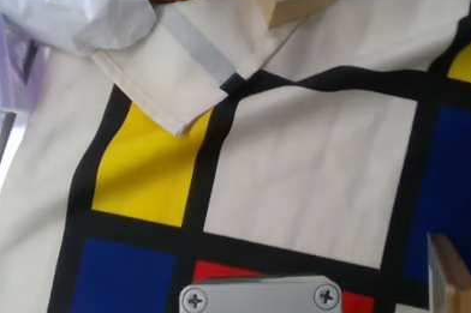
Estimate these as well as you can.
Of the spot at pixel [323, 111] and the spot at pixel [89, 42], the spot at pixel [89, 42] is higher.
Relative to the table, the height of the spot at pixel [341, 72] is 0.023 metres.
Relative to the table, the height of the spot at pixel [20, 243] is 0.000 metres.
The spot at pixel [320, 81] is 0.018 metres above the table.
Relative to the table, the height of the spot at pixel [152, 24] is 0.016 metres.
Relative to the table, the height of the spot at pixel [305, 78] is 0.015 metres.
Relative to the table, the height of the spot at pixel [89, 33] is 0.035 metres.
